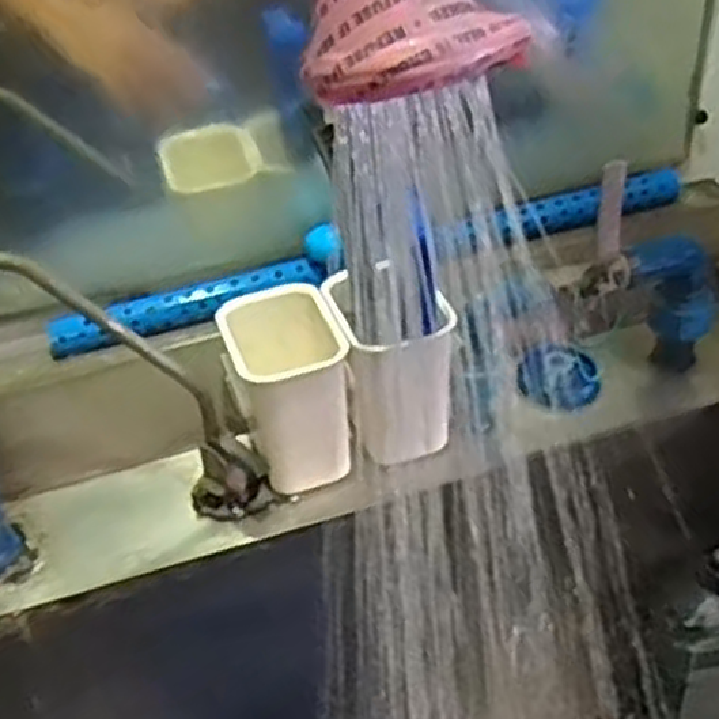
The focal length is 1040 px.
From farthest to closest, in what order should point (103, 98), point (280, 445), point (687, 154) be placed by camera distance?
1. point (103, 98)
2. point (687, 154)
3. point (280, 445)

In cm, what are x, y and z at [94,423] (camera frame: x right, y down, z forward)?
(-17.9, 4.3, 70.2)

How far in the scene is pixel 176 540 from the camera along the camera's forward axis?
2.293 ft

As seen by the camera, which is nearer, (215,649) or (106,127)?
(215,649)

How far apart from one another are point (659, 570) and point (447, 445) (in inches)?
10.97

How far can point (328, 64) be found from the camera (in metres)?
0.307

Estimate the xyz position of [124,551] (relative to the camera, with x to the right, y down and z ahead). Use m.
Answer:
(-0.155, 0.127, 0.690)

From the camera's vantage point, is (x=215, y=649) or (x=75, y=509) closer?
(x=75, y=509)

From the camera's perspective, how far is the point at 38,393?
2.287ft

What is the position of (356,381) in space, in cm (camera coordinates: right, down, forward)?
(-0.2, 1.4, 66.3)

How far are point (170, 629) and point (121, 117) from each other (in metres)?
0.514

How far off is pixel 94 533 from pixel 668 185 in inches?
19.47

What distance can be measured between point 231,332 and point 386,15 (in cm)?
40.2

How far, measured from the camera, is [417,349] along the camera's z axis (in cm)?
67.2

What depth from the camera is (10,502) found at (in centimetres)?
70.5

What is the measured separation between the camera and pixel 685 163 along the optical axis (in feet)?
2.710

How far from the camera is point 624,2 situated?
92.2cm

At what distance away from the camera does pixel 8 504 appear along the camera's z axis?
27.73 inches

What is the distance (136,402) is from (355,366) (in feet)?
0.495

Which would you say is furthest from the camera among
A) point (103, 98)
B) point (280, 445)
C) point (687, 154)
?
point (103, 98)

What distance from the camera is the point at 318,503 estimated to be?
681mm

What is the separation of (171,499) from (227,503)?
0.055m

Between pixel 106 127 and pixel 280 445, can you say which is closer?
pixel 280 445
